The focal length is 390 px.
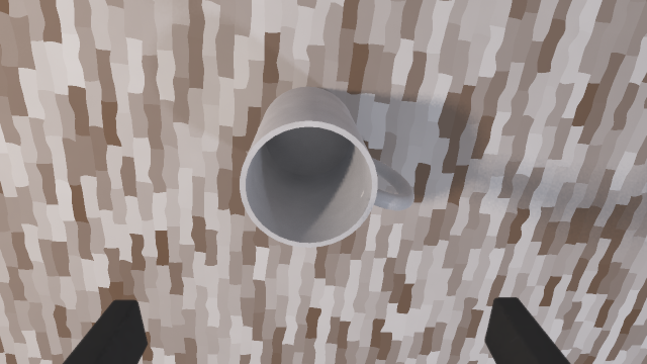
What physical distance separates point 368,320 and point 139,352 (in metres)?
0.293

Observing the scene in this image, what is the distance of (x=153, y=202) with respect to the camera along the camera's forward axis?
12.45 inches

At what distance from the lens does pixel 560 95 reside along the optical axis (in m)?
0.297

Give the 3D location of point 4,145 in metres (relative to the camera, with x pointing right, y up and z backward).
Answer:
(-0.242, 0.028, -0.293)

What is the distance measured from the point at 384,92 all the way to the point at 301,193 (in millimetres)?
98

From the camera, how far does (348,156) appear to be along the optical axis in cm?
28.9

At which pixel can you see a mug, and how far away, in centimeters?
(313, 172), 30.8 centimeters

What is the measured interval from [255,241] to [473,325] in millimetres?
231

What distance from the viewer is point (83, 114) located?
0.286 m

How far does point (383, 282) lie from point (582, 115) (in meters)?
0.214

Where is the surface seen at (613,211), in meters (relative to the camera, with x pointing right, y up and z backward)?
(0.254, -0.026, -0.339)

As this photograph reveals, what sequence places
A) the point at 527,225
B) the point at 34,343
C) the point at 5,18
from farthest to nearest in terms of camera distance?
the point at 34,343
the point at 527,225
the point at 5,18

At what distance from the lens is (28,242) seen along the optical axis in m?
0.326

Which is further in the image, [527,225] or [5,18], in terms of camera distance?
[527,225]

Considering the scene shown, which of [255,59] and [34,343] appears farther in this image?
[34,343]

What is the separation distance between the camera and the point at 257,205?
0.221 meters

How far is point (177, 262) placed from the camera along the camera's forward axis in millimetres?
340

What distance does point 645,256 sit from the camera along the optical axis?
36.0 centimetres
